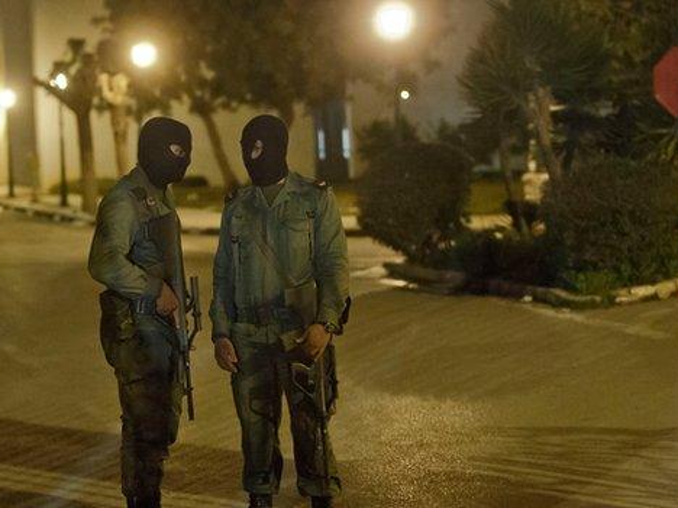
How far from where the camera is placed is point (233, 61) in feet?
134

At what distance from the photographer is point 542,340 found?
13.6 m

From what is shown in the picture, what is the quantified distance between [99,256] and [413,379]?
5158 mm

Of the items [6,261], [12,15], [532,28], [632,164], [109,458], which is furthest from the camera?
[12,15]

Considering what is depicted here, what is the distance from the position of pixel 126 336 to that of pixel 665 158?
1562 cm

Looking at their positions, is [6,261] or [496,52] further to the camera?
[6,261]

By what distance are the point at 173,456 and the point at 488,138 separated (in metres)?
17.9

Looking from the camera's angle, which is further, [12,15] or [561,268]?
[12,15]

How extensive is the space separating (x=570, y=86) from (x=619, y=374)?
29.1 ft

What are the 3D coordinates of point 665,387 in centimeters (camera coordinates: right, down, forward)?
(213, 87, 1103)

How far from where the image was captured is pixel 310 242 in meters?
6.91

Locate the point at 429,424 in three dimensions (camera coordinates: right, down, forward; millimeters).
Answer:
(542, 1023, 10110)

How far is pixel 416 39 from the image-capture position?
38597 millimetres

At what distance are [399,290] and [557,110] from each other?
4.38 meters

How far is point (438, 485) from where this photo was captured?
27.2ft

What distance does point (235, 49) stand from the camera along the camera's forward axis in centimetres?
4043

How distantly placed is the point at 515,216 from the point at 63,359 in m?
8.50

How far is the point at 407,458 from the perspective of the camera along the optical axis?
9.06m

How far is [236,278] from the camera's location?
6.95m

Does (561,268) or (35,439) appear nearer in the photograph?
(35,439)

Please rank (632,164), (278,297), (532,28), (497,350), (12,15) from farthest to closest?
(12,15) → (532,28) → (632,164) → (497,350) → (278,297)

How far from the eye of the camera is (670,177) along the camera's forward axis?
634 inches

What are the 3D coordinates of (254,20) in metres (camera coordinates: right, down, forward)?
(-2.01, -5.52, 40.00)
